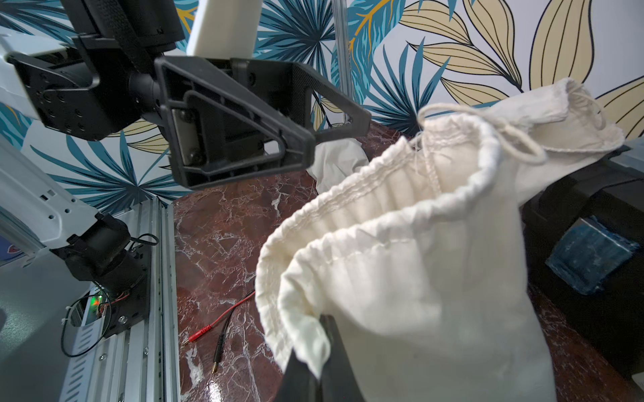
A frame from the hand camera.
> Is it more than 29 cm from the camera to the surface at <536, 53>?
Yes
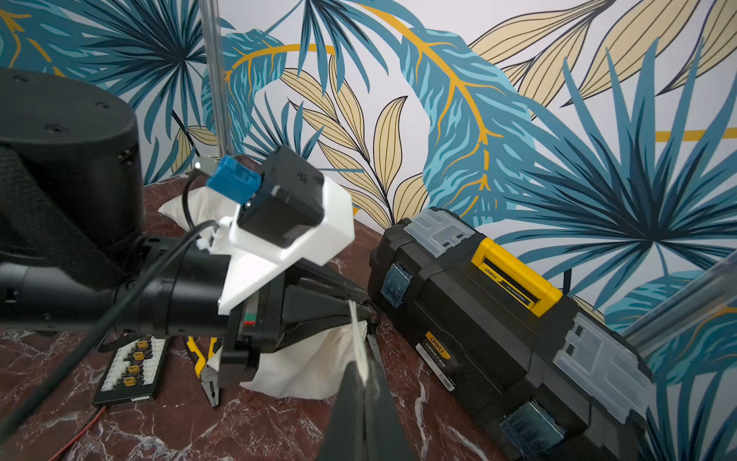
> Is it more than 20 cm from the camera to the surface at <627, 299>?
Yes
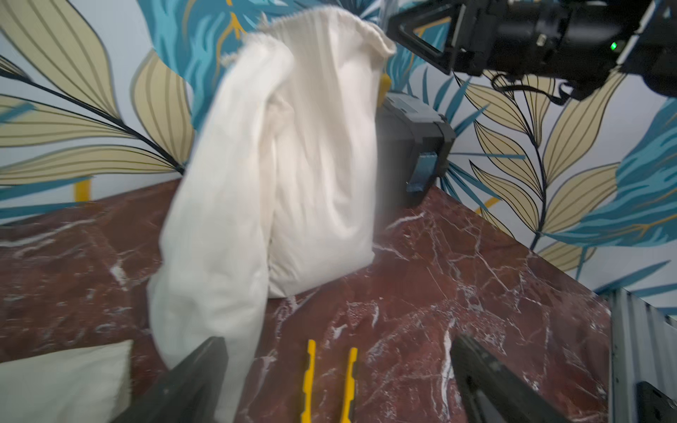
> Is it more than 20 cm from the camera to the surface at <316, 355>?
Yes
